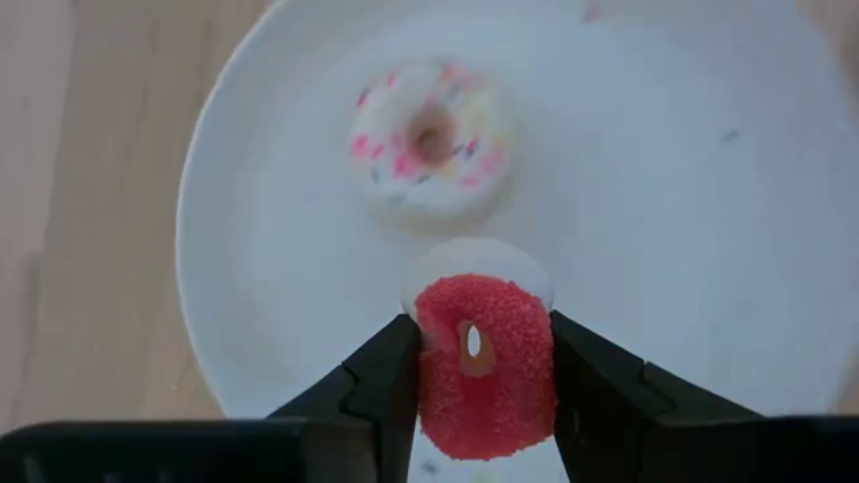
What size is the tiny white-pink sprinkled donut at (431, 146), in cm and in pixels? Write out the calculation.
Real size: about 4.6 cm
Opposite edges: (431, 59), (431, 224)
Size in pixels = 224 - 59 = 165 px
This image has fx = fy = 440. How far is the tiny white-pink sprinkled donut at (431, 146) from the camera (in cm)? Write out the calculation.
Depth = focal length * real size / size in pixels = 440 * 4.6 / 165 = 12.3 cm
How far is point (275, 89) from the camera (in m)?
0.121
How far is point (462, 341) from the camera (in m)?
0.091
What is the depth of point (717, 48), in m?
0.117
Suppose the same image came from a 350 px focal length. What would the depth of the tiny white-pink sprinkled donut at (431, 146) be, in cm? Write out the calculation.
Depth = focal length * real size / size in pixels = 350 * 4.6 / 165 = 9.8 cm
